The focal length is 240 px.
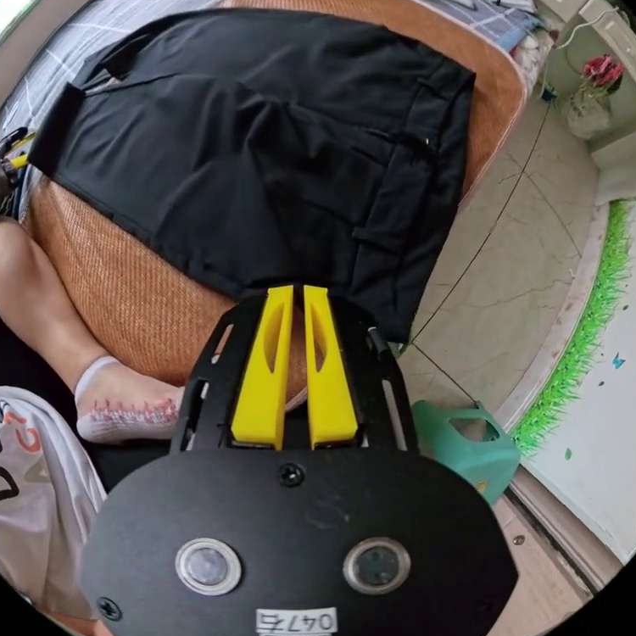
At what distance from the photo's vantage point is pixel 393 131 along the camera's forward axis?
0.21 metres

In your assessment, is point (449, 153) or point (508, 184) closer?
point (449, 153)

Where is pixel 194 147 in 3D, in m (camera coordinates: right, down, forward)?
(-0.148, -0.201, 0.213)

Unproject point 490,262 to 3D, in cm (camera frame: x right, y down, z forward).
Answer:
(62.9, -18.4, 71.6)

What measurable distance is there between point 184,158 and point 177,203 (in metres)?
0.06

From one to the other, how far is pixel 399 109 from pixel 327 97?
0.09 meters

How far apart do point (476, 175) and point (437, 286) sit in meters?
0.53

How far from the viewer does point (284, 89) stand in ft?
0.68

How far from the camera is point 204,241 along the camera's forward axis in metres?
0.23

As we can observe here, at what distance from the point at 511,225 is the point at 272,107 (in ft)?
3.14

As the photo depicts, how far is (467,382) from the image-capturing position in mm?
780

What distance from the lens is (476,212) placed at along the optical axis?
2.267 ft

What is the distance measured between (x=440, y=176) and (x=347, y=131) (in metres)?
0.12

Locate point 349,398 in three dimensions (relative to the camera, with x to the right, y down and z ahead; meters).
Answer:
(0.010, 0.025, 0.071)

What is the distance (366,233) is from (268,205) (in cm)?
10.2

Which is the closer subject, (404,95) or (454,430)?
(404,95)

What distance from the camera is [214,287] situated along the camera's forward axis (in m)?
0.24

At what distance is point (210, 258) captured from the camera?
23.2 cm

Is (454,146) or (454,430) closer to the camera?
(454,146)

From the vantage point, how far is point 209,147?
211 mm

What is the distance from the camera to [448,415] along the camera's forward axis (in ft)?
2.21
